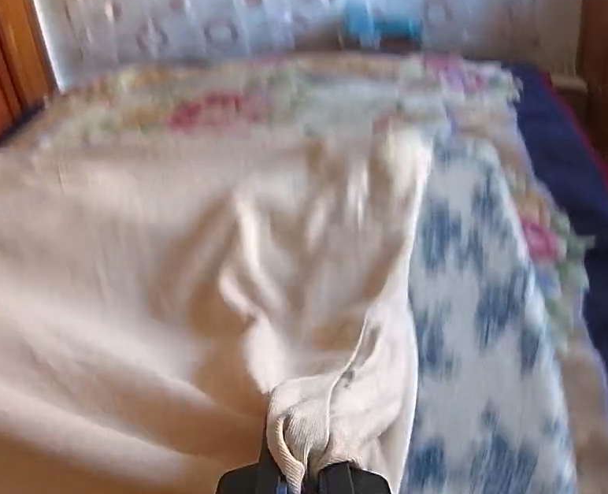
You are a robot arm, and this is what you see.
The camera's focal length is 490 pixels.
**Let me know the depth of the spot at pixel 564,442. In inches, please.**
7.1 inches

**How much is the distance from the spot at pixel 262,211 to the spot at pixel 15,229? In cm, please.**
21.2 centimeters

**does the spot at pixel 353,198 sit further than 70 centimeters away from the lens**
no

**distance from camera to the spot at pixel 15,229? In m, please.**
0.342 meters

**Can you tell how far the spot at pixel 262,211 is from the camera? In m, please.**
0.292 meters

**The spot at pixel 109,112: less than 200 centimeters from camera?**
yes

